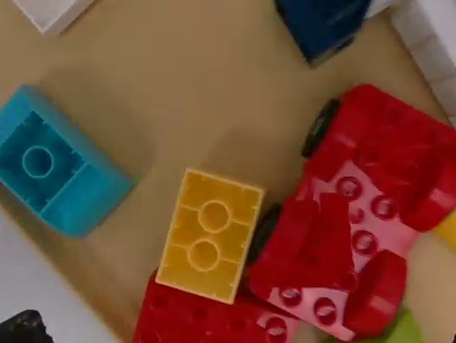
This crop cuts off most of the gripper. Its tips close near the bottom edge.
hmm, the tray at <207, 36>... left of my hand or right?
Easy: left.
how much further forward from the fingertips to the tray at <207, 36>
It's 127 mm.
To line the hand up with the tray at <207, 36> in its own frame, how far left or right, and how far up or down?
Move the gripper 18 mm left and 48 mm up.
